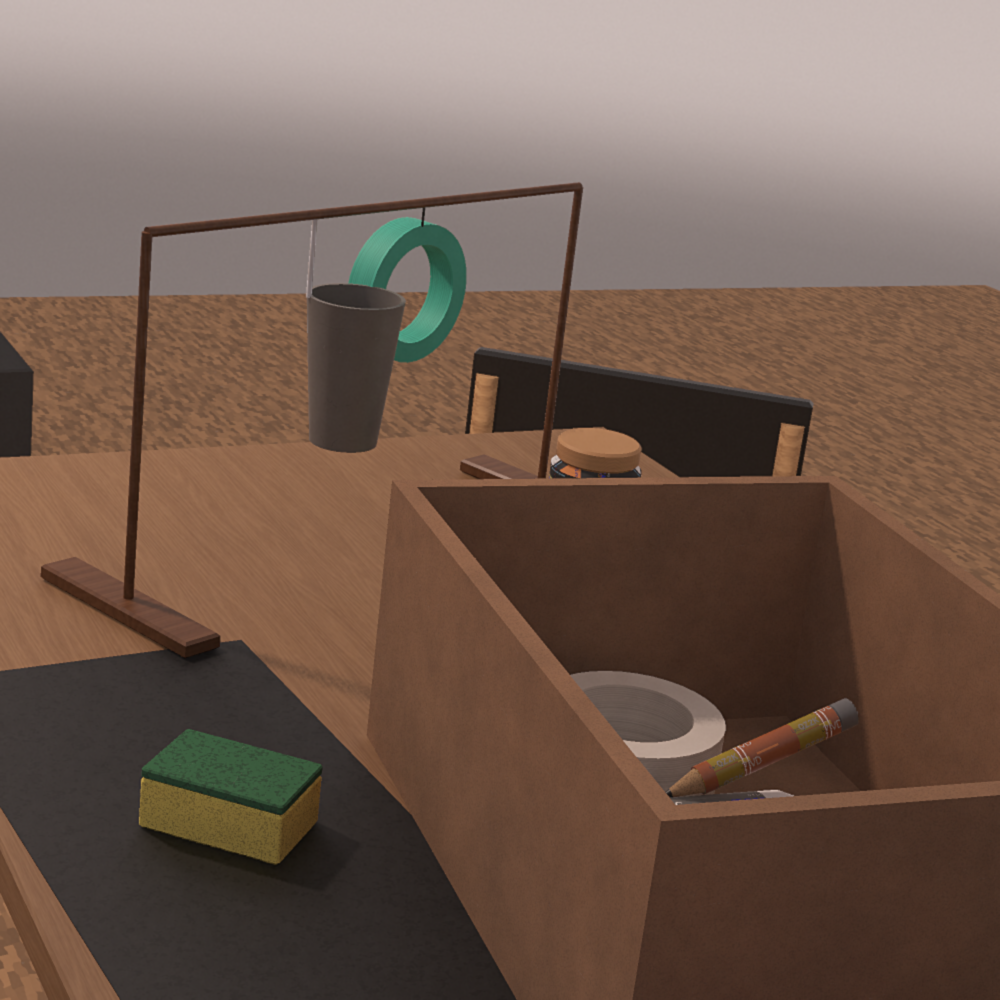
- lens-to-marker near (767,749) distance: 1.07m
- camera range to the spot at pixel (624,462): 1.40m
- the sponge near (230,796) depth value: 1.04m
